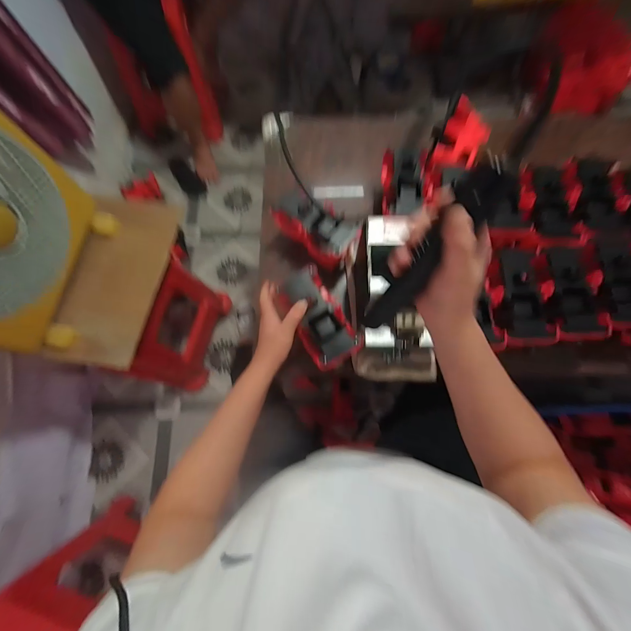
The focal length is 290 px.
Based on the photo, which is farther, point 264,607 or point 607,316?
point 607,316

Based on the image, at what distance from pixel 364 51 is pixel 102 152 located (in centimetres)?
142.3

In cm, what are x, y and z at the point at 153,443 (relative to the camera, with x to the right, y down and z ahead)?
(-62.3, 49.2, 112.7)

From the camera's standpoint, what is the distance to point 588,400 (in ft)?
3.85

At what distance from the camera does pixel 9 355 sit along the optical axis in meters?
0.82

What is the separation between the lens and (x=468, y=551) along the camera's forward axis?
0.19m

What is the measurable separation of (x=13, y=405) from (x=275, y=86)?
1.81 meters

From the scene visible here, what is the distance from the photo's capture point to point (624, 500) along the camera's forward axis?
832 mm

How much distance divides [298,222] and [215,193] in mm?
1152

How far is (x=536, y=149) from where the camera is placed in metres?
0.70

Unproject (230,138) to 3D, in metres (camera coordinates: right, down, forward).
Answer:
(-0.461, -0.962, 1.590)

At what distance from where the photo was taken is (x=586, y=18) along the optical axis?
1258 millimetres

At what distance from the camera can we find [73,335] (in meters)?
0.66

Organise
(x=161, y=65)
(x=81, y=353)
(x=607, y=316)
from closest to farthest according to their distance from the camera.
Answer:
(x=607, y=316)
(x=81, y=353)
(x=161, y=65)

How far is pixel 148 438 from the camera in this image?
1139 mm

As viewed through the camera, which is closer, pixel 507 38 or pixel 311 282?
pixel 311 282

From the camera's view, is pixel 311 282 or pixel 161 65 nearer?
pixel 311 282

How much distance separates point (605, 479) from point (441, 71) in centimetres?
205.1

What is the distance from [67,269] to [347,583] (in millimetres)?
805

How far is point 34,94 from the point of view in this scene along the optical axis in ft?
2.79

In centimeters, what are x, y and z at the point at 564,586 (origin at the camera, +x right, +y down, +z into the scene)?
(14.3, 15.6, 16.9)

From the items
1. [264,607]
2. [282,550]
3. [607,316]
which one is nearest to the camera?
[264,607]

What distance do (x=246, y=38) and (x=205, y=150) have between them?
587 millimetres
